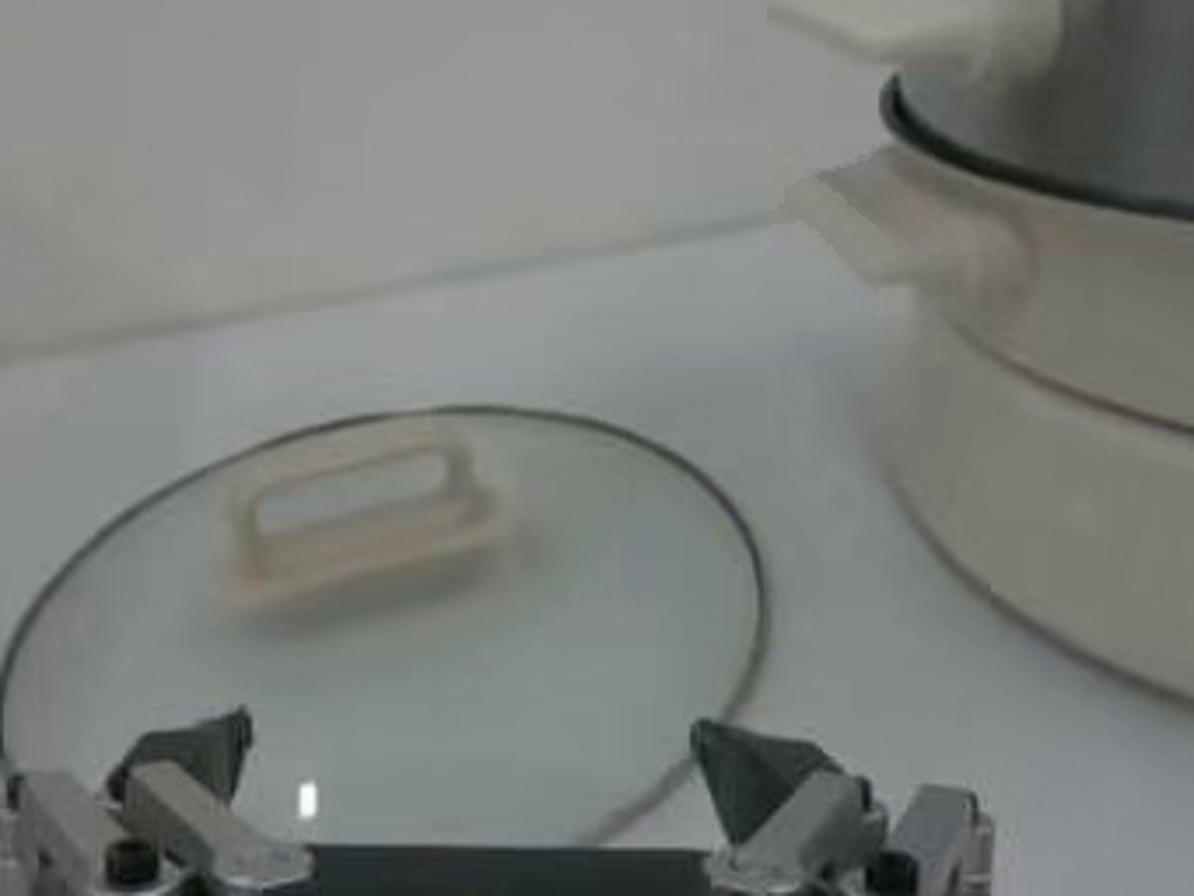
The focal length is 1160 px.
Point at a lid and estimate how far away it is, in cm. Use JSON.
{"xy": [456, 582], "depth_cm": 43.5}
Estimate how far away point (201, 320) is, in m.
0.69
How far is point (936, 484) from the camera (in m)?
0.39
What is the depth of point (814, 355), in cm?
53.8
